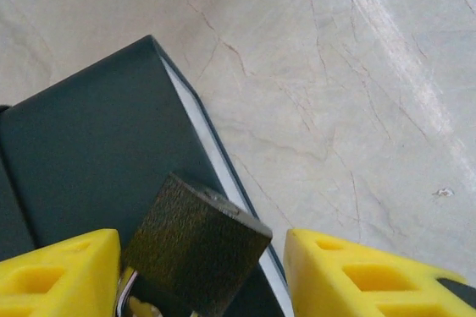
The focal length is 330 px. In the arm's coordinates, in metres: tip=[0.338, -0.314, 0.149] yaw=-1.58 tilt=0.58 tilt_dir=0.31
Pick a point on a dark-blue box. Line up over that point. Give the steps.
Dark-blue box: at (95, 163)
Going straight down, the gripper lands at: (202, 247)
Gap right in the picture: about -0.034 m
Gap up in the picture: about 0.023 m
Picture right, in the arm's axes = (cos(yaw), sin(yaw)) = (cos(-1.58), sin(-1.58)) = (-0.009, -1.000)
Picture up, in the arm's axes = (-sin(yaw), cos(yaw)) = (1.000, -0.009)
Move = gap right * picture right + gap up * picture up = -0.034 * (-0.009, -1.000) + 0.023 * (1.000, -0.009) = (0.023, 0.034) m
Goal = tip + move = (0.338, -0.314) + (0.023, 0.034) = (0.361, -0.280) m
Distance to move = sqrt(0.023^2 + 0.034^2) = 0.041 m
Lined up already (within 0.02 m)? 0.041 >= 0.02, so no
